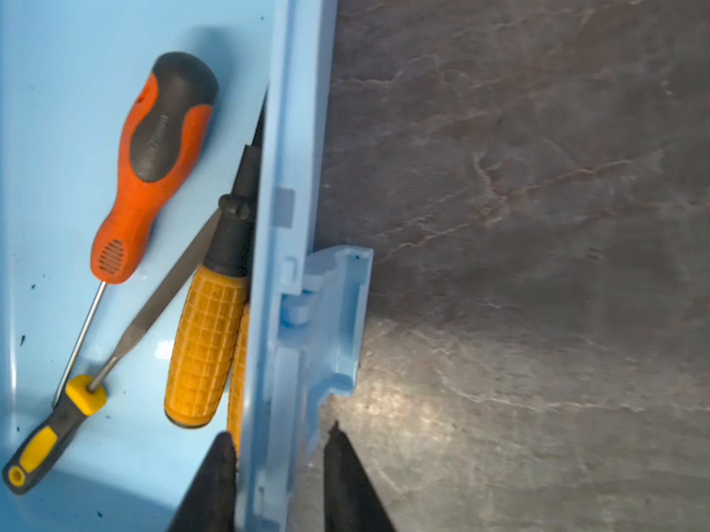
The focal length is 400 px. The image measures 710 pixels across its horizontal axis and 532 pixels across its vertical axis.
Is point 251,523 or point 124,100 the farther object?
point 124,100

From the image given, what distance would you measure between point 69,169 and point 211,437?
0.397 feet

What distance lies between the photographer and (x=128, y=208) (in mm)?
132

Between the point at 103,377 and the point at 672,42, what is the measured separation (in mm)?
230

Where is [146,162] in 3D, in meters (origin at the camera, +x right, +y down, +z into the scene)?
(-0.071, -0.033, 0.124)

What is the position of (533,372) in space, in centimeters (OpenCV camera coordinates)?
(5.7, 3.3, 15.3)

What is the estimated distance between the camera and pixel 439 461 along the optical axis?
6.34 inches

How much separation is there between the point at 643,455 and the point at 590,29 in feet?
0.417

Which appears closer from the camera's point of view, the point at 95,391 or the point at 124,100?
the point at 124,100

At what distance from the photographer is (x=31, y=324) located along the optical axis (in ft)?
0.534

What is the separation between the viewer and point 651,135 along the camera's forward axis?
13.8 cm

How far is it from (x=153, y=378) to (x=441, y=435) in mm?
117

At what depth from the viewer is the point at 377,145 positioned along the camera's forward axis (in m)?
0.142

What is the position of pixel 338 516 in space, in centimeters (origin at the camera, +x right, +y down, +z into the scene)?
(-0.4, 4.2, 7.8)

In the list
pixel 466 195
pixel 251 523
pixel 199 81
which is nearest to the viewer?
pixel 251 523

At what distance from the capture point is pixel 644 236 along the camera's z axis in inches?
5.66

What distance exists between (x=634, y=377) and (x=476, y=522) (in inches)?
2.80

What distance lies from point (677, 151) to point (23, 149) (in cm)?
23.8

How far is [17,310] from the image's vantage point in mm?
162

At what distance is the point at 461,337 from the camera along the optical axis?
0.152m

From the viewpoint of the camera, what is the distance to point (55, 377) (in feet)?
0.548

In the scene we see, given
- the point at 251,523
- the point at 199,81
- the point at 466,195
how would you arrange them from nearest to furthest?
the point at 251,523
the point at 199,81
the point at 466,195

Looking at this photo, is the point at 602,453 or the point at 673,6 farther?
the point at 602,453
